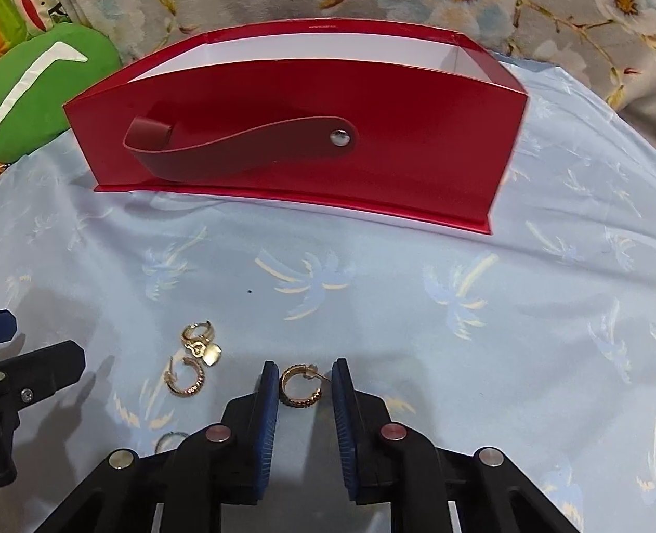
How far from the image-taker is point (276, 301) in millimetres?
152

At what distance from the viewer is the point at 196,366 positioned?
0.419ft

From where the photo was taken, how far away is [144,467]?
0.060m

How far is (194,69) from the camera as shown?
5.79 inches

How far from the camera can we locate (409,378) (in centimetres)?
12.5

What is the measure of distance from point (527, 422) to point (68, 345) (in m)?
0.197

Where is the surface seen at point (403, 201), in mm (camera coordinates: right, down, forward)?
(46, -40, 192)

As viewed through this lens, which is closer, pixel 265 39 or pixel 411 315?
pixel 411 315

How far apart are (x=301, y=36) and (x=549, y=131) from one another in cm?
32.2

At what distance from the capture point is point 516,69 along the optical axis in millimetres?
365

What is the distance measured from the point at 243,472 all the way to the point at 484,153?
17.6cm

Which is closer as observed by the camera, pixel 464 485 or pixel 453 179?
pixel 464 485

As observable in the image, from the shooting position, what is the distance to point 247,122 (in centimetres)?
17.1

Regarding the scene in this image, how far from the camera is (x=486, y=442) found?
0.341 ft

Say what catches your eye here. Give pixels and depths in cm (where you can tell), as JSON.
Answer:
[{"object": "heart charm", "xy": [200, 341], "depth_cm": 13.5}, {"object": "silver ring", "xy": [169, 440]}, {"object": "gold hoop earring", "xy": [301, 385]}]

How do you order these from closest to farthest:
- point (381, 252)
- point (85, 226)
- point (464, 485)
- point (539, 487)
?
point (464, 485) < point (539, 487) < point (381, 252) < point (85, 226)

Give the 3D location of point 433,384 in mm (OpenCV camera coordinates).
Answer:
(45, 48, 123)

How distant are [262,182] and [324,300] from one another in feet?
0.318
